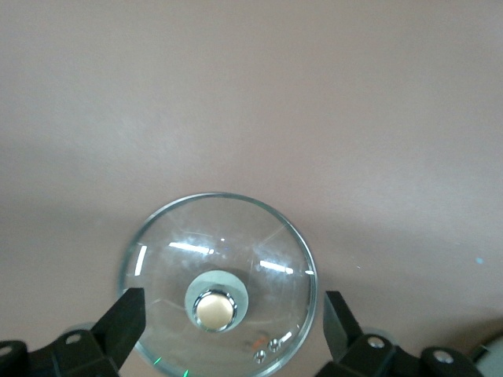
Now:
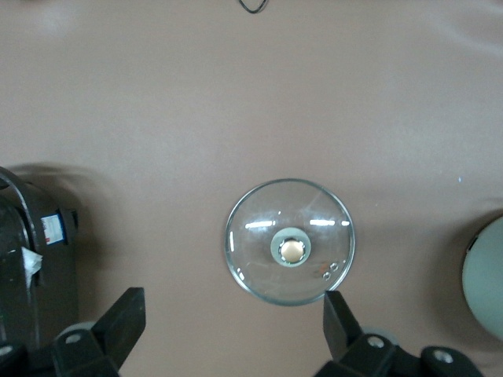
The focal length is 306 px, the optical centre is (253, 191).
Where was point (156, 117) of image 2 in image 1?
[69, 49]
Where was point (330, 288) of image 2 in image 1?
[261, 373]
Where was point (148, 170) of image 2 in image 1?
[34, 126]
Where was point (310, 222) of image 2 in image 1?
[257, 269]
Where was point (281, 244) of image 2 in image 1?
[203, 295]
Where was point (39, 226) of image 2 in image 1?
out of view
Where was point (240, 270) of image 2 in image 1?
hidden
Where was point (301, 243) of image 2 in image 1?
[232, 302]
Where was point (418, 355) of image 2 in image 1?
on the gripper
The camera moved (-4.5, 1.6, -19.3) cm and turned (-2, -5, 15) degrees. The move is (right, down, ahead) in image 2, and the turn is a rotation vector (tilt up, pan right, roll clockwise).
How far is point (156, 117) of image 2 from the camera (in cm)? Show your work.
Same point in image 1: (69, 49)
Lens distortion: small
Without the rotation = (69, 49) rotated by (2, 5, -15) degrees = (71, 91)
Shift in x = 71 − 156 = -85 px
Pixels from centre = 71 − 253 = -182 px
Depth = (focal length × move right − pixels from centre × move ahead) ÷ shift = (306 × (-4.5) − (-182) × (-19.3)) ÷ (-85) = (-1377 − 3512.6) ÷ (-85) = -4889.6 ÷ (-85) = 57.5 cm
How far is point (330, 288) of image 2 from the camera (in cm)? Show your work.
Same point in image 1: (261, 373)
Lens distortion: small
Without the rotation = (261, 373) rotated by (2, 5, -15) degrees = (332, 350)
Shift in y = 350 − 288 = 62 px
Pixels from centre = 350 − 191 = 159 px
Depth = (focal length × move down − pixels from centre × move ahead) ÷ shift = (306 × 1.6 − 159 × (-19.3)) ÷ 62 = (489.6 − (-3068.7)) ÷ 62 = 3558.3 ÷ 62 = 57.4 cm
